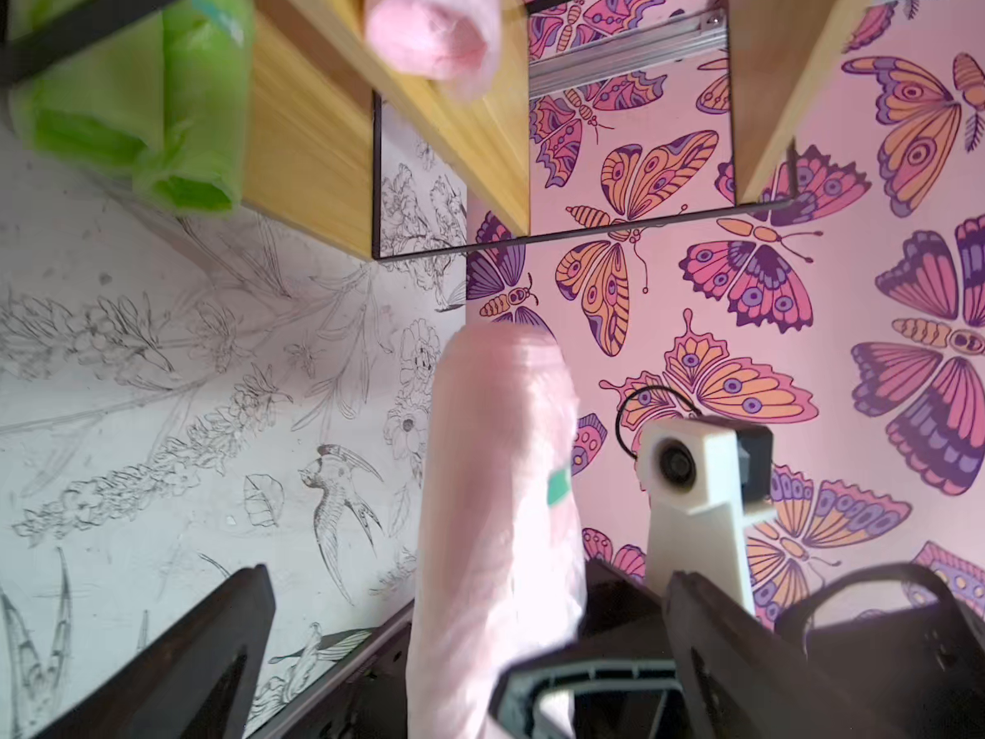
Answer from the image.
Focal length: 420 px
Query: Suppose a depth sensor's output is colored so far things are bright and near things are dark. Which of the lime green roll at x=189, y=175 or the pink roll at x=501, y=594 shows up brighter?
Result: the lime green roll
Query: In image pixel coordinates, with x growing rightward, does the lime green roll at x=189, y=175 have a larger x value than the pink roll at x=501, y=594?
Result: no
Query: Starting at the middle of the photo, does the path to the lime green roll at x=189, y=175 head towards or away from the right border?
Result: away from
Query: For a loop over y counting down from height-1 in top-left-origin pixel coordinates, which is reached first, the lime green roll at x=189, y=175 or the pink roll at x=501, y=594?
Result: the pink roll
